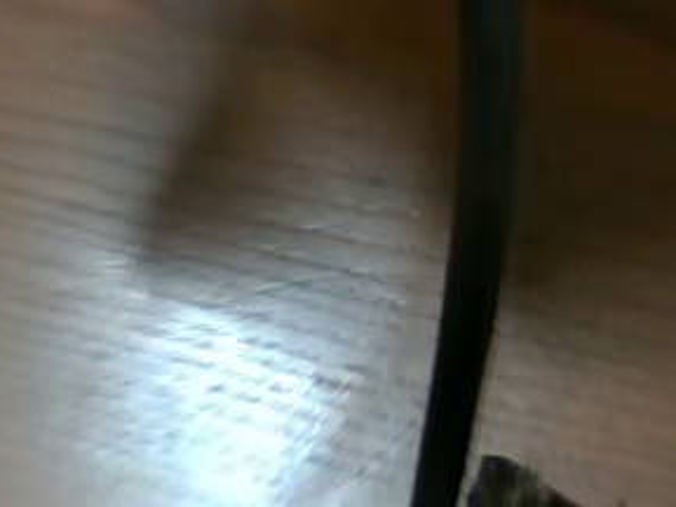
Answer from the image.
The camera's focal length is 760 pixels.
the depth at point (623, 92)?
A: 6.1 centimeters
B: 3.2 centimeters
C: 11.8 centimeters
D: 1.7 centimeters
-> C
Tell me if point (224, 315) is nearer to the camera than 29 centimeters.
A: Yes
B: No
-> A
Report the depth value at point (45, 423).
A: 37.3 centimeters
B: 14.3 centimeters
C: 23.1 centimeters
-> B
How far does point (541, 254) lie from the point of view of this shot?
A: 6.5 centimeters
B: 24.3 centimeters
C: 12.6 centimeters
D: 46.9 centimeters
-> C
